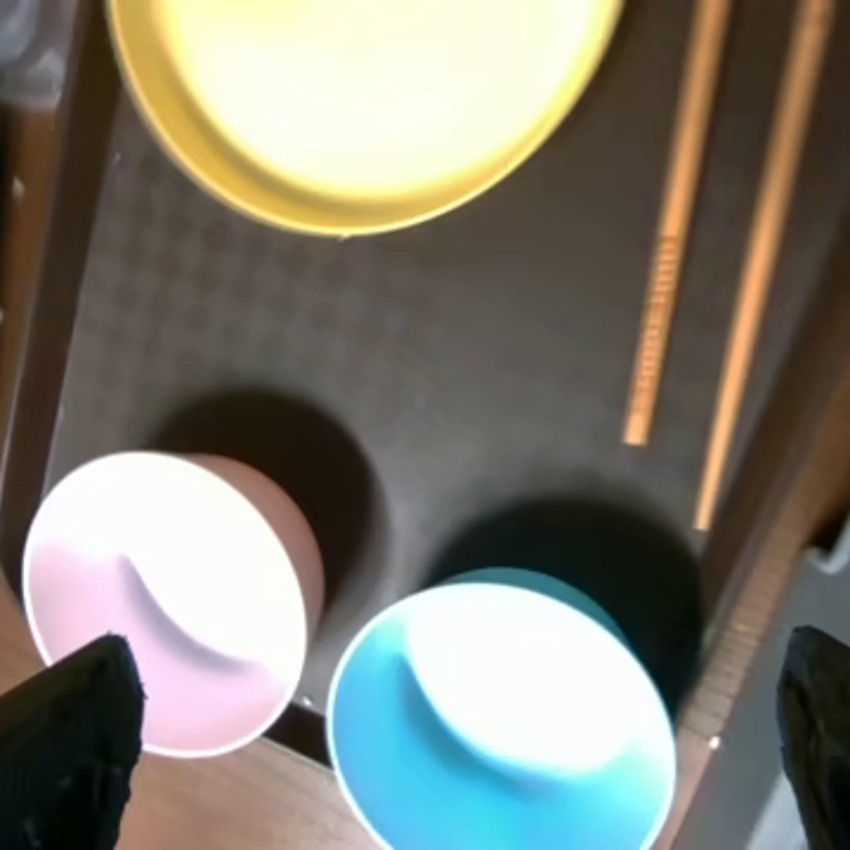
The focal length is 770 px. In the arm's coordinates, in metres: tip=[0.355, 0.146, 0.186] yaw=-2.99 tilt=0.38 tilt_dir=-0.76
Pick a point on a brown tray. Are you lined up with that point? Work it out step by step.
Brown tray: pixel (395, 364)
Where the gripper would land: (571, 448)
Error right in the picture ≈ -0.067 m
Error up in the picture ≈ 0.030 m
Picture right, in the arm's axes = (cos(yaw), sin(yaw)) = (cos(-2.99), sin(-2.99)) = (-0.989, -0.151)
Picture up, in the arm's axes = (-sin(yaw), cos(yaw)) = (0.151, -0.989)
Move = error right · picture right + error up · picture up = -0.067 · (-0.989, -0.151) + 0.030 · (0.151, -0.989) = (0.071, -0.020) m
Target = tip + move = (0.355, 0.146) + (0.071, -0.020) = (0.426, 0.126) m
Distance to move = √(0.071² + (-0.020)²) = 0.074 m
Lined up (within 0.02 m)? 0.074 ≥ 0.02, so no
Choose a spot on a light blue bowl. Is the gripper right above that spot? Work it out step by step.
Light blue bowl: pixel (494, 718)
Where the gripper would land: (571, 448)
Error right in the picture ≈ -0.027 m
Error up in the picture ≈ -0.111 m
Picture right, in the arm's axes = (cos(yaw), sin(yaw)) = (cos(-2.99), sin(-2.99)) = (-0.989, -0.151)
Picture up, in the arm's axes = (-sin(yaw), cos(yaw)) = (0.151, -0.989)
Move = error right · picture right + error up · picture up = -0.027 · (-0.989, -0.151) + (-0.111) · (0.151, -0.989) = (0.010, 0.114) m
Target = tip + move = (0.355, 0.146) + (0.010, 0.114) = (0.365, 0.260) m
Distance to move = √(0.010² + 0.114²) = 0.114 m
Lined up (within 0.02 m)? 0.114 ≥ 0.02, so no
